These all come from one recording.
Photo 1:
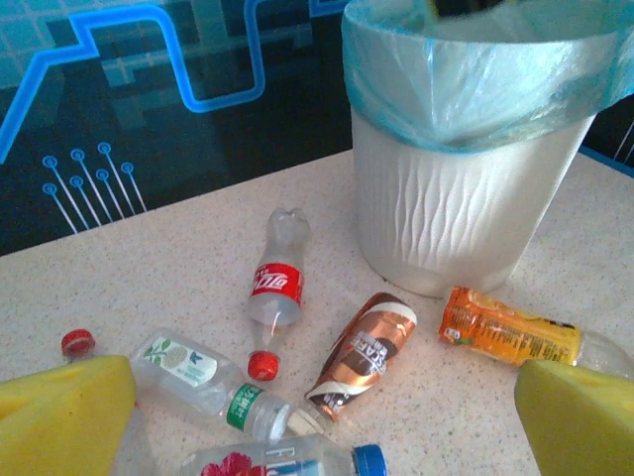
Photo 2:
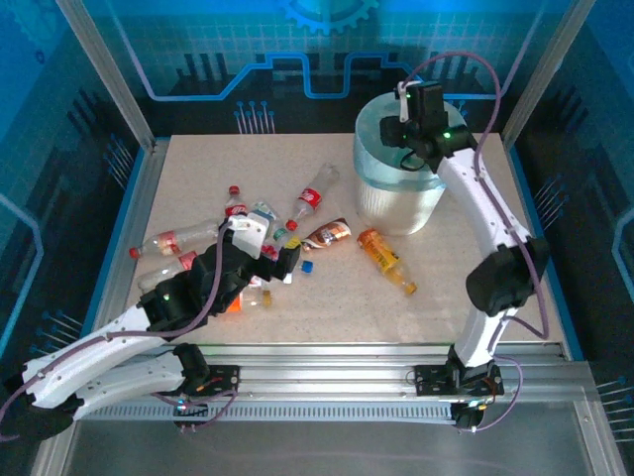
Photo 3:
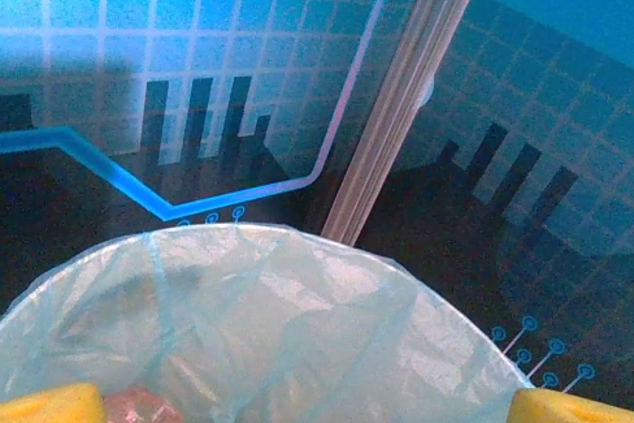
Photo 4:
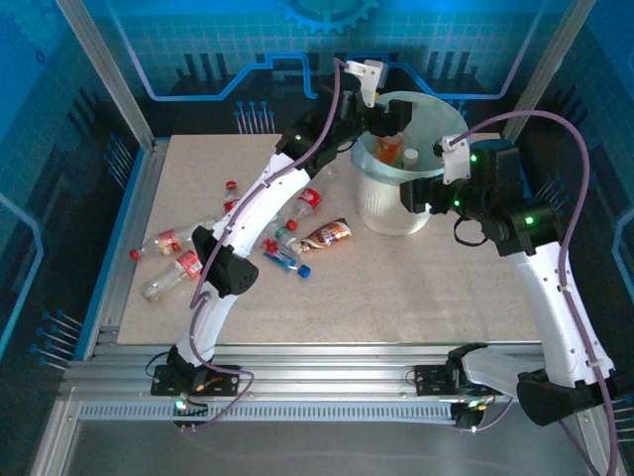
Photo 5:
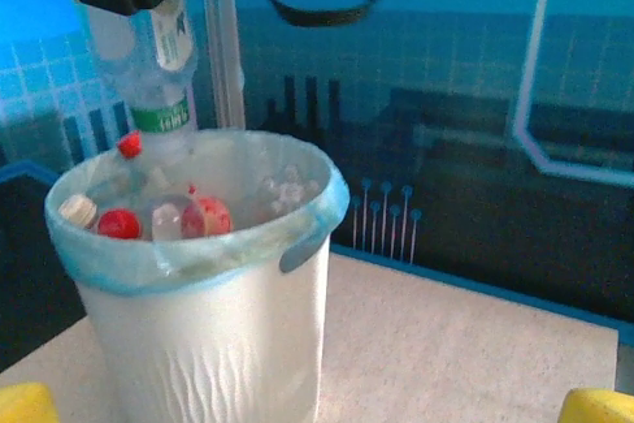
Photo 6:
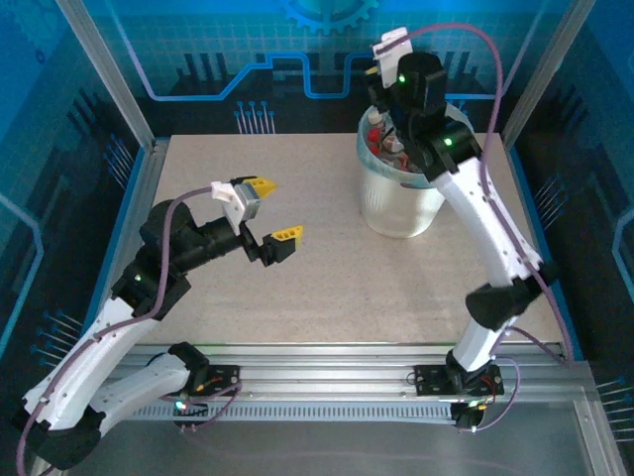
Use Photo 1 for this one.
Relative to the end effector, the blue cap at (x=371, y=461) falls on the right.
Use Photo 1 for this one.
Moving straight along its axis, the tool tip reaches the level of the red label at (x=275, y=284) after 0.291 metres.
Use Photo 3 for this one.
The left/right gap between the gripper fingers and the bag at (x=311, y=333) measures 0.004 metres to the right.
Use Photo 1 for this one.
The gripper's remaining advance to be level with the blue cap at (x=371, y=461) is 0.126 metres.
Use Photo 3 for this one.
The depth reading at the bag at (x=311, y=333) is 0.317 metres.
